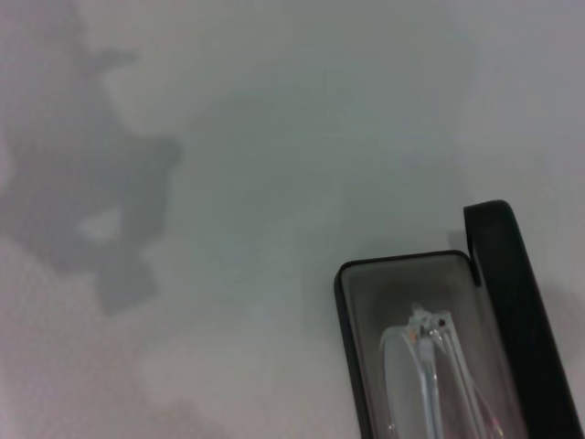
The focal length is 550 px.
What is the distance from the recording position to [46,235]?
0.27 metres

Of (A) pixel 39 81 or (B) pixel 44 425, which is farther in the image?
(A) pixel 39 81

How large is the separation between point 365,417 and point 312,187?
119 mm

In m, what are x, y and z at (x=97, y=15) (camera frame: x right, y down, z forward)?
(-0.117, -0.120, 0.325)

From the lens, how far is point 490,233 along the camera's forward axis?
0.21 meters

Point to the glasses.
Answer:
(430,361)

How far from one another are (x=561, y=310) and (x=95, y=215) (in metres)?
0.24

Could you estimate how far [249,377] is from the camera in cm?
25.1

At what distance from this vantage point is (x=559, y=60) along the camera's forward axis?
35.5 cm

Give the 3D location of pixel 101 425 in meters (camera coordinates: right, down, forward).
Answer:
(-0.083, 0.087, 0.236)

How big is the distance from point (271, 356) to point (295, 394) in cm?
2.0

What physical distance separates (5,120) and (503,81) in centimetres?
28.4

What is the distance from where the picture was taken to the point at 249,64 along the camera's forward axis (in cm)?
32.4

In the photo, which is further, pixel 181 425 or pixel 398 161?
pixel 398 161

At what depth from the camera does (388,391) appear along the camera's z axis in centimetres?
23.8

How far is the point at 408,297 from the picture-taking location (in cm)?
25.3

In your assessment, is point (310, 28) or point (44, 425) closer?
point (44, 425)

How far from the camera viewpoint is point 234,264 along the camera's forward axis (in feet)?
0.89
